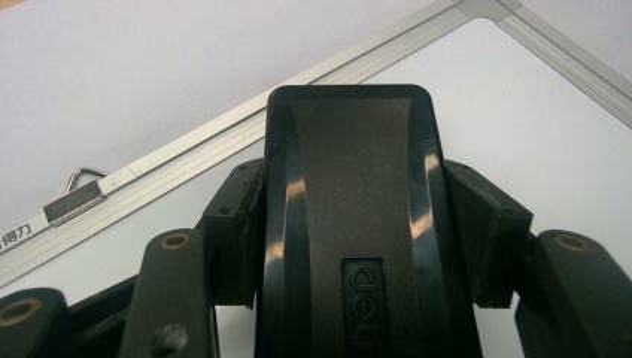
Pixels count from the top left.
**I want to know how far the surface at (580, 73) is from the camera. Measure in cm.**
Looks like 13.7 centimetres.

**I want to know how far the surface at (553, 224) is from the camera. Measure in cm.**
Looks like 11.6 centimetres.

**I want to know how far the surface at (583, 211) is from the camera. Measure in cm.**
Looks like 11.8 centimetres.

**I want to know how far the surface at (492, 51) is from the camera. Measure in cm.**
Looks like 14.7 centimetres.

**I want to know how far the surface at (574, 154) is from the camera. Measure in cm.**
Looks like 12.8 centimetres.

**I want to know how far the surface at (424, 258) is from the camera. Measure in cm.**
Looks like 6.9 centimetres.

